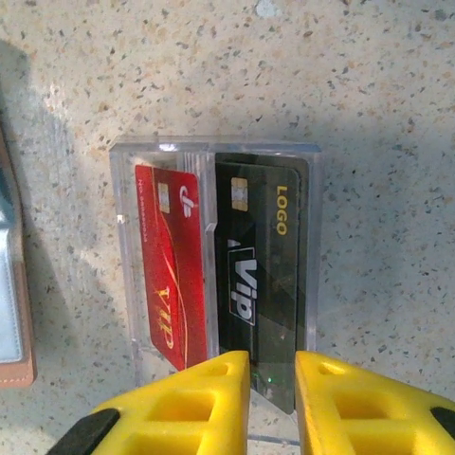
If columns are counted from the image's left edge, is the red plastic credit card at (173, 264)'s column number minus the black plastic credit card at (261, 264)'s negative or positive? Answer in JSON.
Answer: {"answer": "negative"}
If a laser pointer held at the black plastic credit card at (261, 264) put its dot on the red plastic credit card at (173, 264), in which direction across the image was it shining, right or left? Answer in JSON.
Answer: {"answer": "left"}
